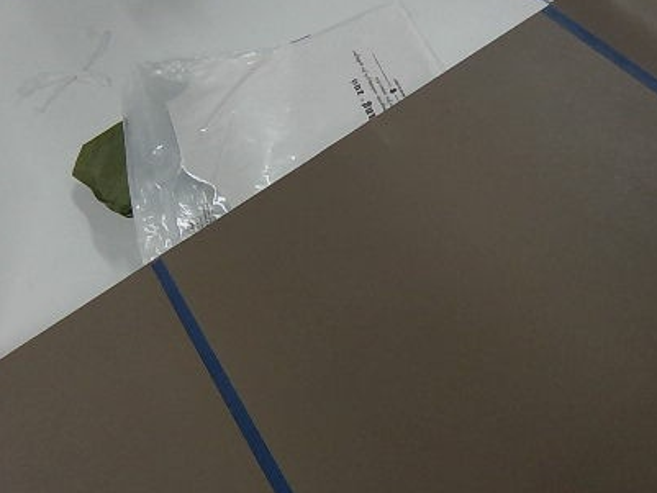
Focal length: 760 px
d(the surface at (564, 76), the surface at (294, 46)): 0.368 m
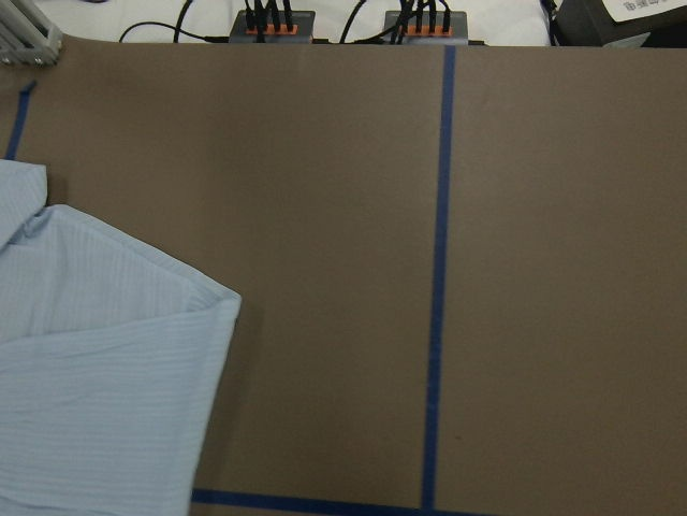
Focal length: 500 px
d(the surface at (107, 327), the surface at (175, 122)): 0.193 m
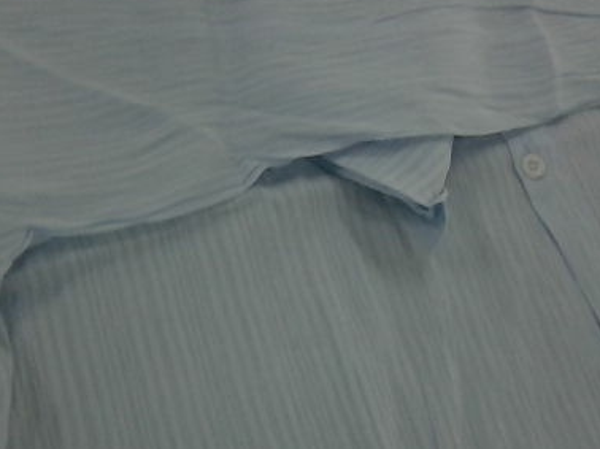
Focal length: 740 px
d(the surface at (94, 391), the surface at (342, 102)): 0.151 m
